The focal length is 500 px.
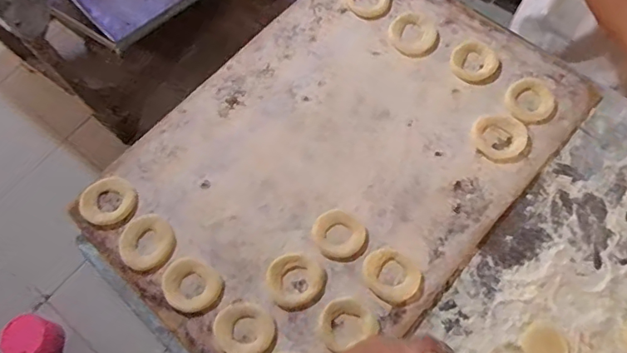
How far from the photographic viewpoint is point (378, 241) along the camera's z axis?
604 millimetres

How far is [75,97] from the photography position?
178.3 cm

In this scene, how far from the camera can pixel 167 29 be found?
5.915 feet

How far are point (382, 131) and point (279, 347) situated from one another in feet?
0.99

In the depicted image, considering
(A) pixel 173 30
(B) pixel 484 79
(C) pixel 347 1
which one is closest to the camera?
(B) pixel 484 79

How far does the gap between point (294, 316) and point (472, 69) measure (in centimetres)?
41.0

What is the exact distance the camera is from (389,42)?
0.72m

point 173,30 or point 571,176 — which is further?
point 173,30

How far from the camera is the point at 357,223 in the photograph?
61.6 centimetres

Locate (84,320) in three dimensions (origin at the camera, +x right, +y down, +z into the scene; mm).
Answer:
(-711, 445, 1545)

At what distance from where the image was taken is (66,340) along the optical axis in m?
1.52

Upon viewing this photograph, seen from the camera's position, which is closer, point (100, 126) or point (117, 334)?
point (117, 334)

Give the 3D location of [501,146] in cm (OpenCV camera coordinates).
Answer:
(24.3, -3.8, 64.3)

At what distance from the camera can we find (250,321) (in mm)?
576

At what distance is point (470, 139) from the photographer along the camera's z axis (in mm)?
648

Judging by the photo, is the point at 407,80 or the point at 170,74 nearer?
the point at 407,80

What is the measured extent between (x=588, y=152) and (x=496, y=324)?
257 mm

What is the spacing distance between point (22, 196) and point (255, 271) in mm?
1566

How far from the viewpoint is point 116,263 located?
24.78 inches

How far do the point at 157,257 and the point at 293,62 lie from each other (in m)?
0.33

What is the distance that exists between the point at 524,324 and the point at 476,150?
0.717 ft

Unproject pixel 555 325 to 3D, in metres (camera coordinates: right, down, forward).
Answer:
(0.268, 0.165, 0.553)

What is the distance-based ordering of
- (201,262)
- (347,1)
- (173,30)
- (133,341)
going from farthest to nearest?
(173,30)
(133,341)
(347,1)
(201,262)
